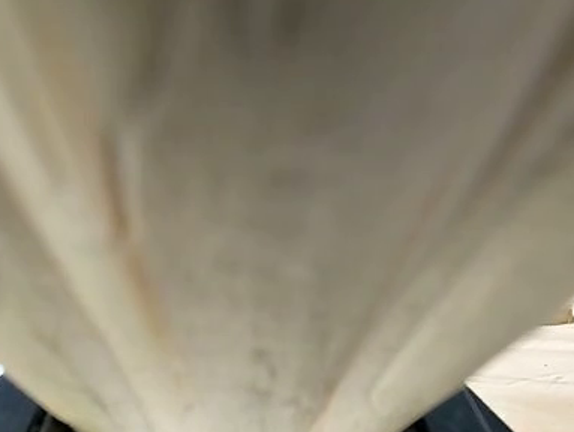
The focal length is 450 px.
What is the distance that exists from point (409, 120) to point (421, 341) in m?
0.027

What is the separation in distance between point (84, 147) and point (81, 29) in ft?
0.038

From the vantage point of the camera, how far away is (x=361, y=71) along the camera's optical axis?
0.041m

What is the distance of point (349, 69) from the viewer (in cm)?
4.0

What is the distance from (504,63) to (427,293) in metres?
0.024

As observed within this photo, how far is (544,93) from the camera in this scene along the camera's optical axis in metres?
0.047

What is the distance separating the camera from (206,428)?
5.8 centimetres

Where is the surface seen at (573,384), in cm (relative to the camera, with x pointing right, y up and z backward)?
(12.7, -7.6, -21.1)

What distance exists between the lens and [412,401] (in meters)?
0.060

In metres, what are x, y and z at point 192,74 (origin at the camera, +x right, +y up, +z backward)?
(-0.008, 0.012, -0.040)

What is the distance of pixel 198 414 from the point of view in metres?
0.057

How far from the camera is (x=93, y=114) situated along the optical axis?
0.047 meters

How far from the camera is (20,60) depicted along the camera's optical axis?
1.73 inches

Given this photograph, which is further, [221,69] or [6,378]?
[6,378]

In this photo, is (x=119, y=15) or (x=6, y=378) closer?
(x=119, y=15)

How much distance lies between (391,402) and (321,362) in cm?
1.3

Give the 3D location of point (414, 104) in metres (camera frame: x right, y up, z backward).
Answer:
(0.011, 0.010, -0.042)

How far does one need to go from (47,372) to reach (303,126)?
4.3 cm

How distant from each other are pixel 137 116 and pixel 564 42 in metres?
0.040

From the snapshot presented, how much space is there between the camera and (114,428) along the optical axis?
6.0 cm

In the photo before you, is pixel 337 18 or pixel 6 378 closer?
pixel 337 18
